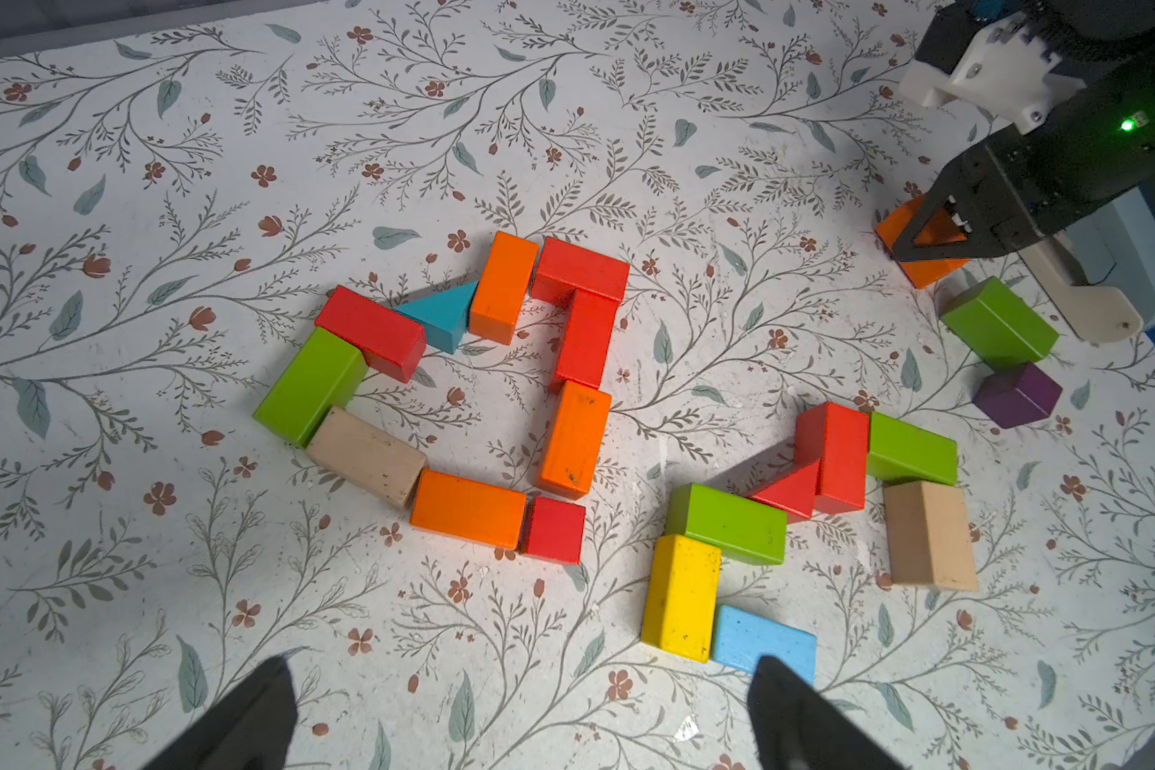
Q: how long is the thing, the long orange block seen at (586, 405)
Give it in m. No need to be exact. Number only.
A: 0.06
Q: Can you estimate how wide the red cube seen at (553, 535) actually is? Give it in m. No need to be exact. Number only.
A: 0.03
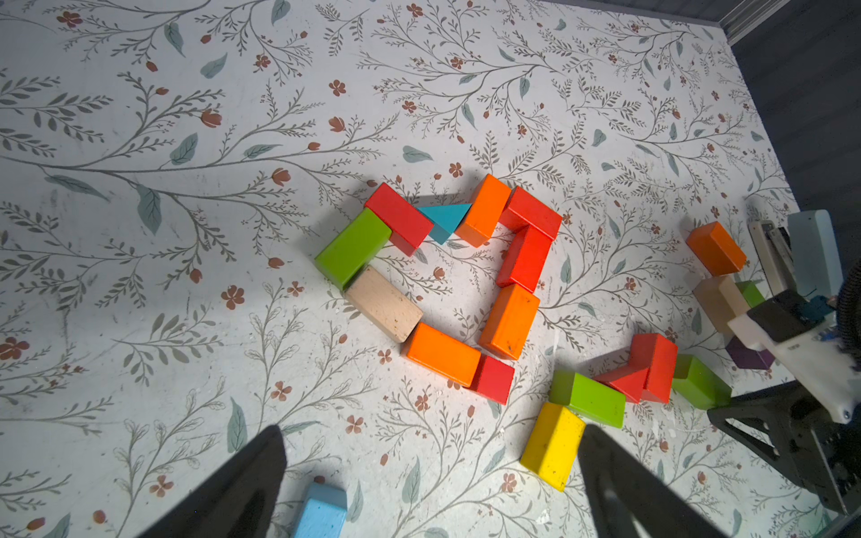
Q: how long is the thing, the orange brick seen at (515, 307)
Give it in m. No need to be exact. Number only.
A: 0.06
